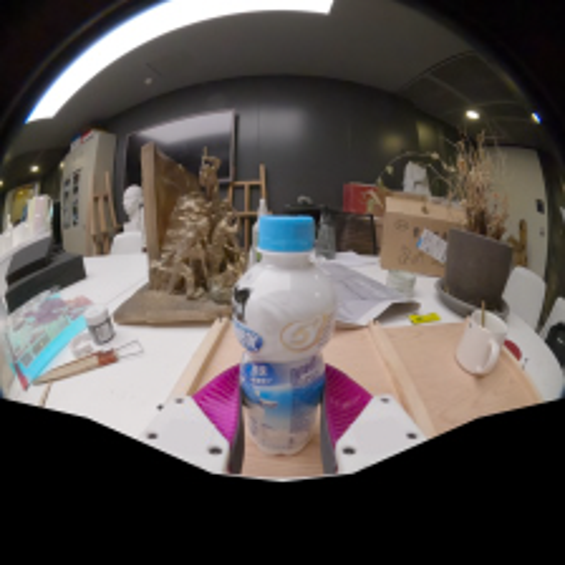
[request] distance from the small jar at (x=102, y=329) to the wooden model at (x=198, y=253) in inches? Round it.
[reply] Approximately 10 inches.
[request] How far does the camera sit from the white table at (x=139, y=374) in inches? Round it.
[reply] Approximately 10 inches.
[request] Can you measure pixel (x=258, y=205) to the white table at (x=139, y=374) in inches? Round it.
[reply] Approximately 90 inches.
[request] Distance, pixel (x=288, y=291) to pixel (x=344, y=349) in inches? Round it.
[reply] Approximately 11 inches.
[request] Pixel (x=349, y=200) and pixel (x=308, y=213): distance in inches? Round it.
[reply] Approximately 17 inches.
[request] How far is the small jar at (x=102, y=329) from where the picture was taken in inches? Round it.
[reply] Approximately 12 inches.
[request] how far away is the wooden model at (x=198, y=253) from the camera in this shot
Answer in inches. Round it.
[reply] Approximately 16 inches.
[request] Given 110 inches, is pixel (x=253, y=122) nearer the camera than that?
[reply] Yes.
